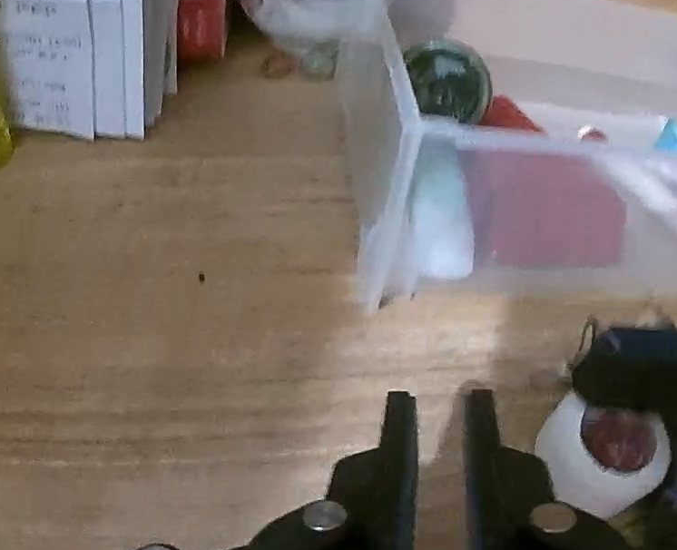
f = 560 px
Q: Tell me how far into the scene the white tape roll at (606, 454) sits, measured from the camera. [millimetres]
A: It's about 141 mm away.
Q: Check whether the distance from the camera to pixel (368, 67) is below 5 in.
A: no
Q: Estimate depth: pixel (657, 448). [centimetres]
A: Estimated at 14.2 cm.
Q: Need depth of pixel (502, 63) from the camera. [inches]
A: Estimated at 11.5 in.
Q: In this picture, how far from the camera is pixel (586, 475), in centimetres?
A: Estimated at 13.9 cm.
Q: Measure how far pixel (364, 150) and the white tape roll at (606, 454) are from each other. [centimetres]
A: Roughly 13.9 cm in a straight line.
